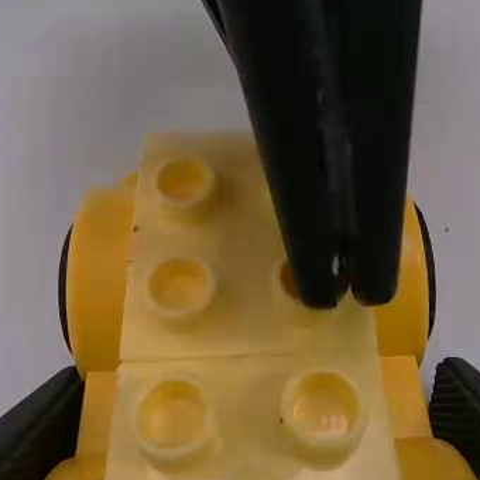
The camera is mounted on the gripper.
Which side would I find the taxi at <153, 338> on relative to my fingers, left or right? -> Left.
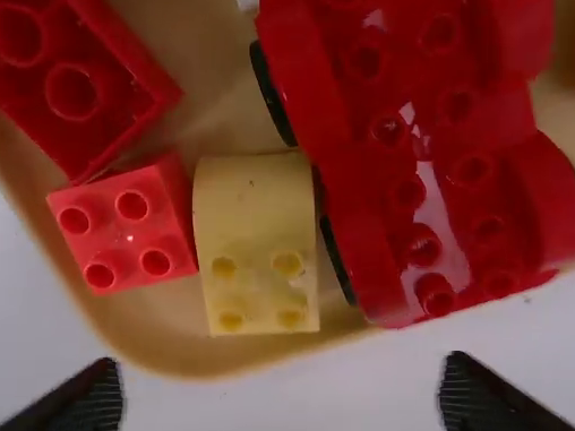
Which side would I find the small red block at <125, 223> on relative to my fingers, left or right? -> Left.
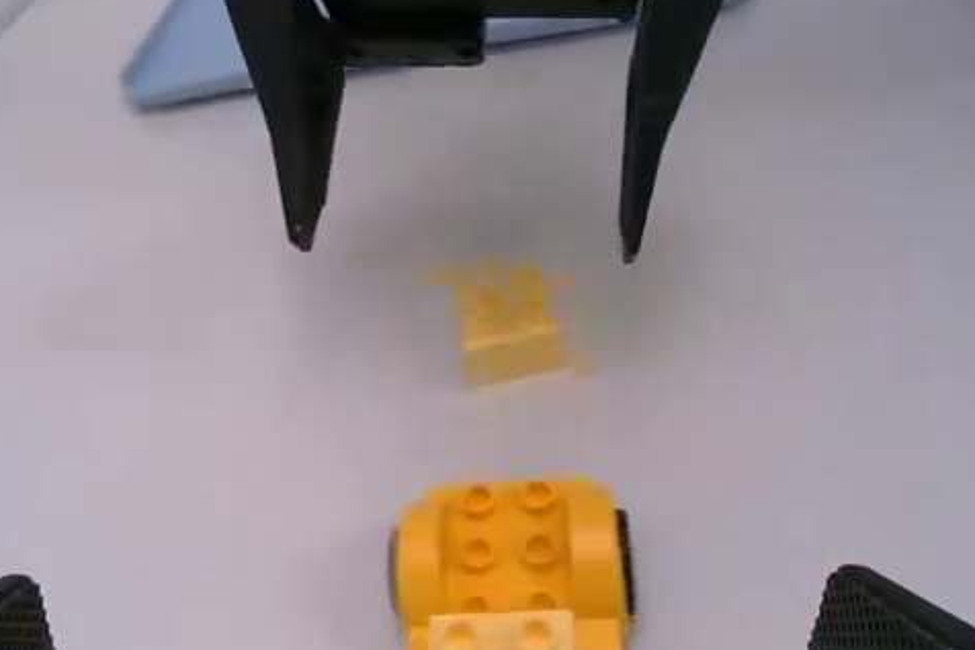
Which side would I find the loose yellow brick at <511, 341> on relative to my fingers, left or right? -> Right.
